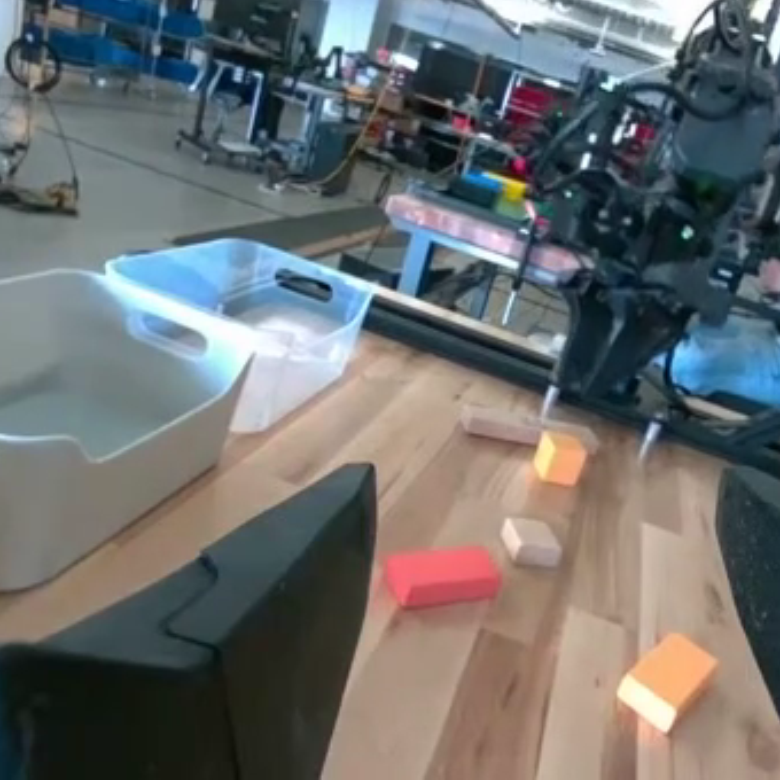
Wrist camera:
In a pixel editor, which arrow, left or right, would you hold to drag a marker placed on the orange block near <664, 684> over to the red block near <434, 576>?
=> Left
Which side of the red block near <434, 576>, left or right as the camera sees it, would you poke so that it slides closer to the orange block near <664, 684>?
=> Left
